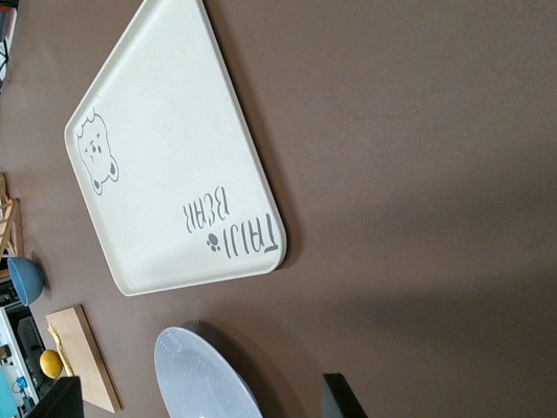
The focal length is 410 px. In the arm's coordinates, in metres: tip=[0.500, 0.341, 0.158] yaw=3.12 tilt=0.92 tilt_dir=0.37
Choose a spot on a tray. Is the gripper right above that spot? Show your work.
Tray: at (161, 149)
Going straight down, the gripper lands at: (405, 258)
Gap right in the image ≈ -0.274 m
Gap up in the image ≈ 0.025 m
Image right, in the arm's axes = (cos(yaw), sin(yaw)) = (cos(3.12), sin(3.12)) = (-1.000, 0.022)
Image up, in the arm's axes = (-sin(yaw), cos(yaw)) = (-0.022, -1.000)
Move = gap right · image right + gap up · image up = -0.274 · (-1.000, 0.022) + 0.025 · (-0.022, -1.000) = (0.273, -0.031) m
New position = tip + move = (0.500, 0.341) + (0.273, -0.031) = (0.773, 0.310) m
Distance to move = √(0.273² + (-0.031)²) = 0.275 m
Lined up (within 0.02 m)? 0.275 ≥ 0.02, so no
